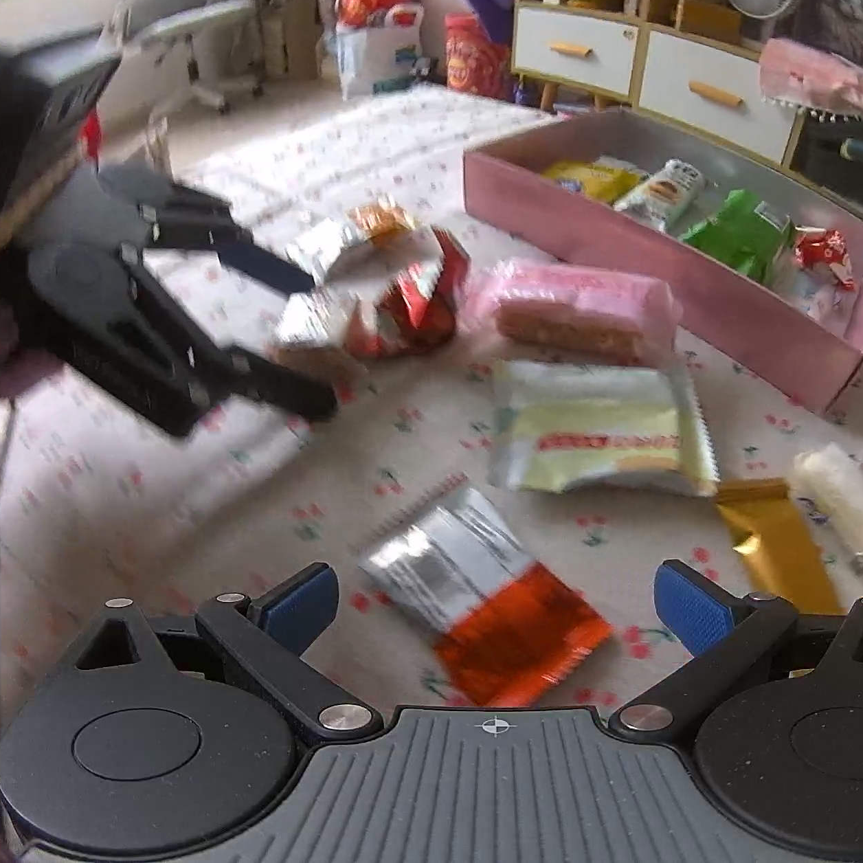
Measured across, the orange-and-silver packet comes to four centimetres.
The photo places the orange-and-silver packet at a depth of fifteen centimetres.
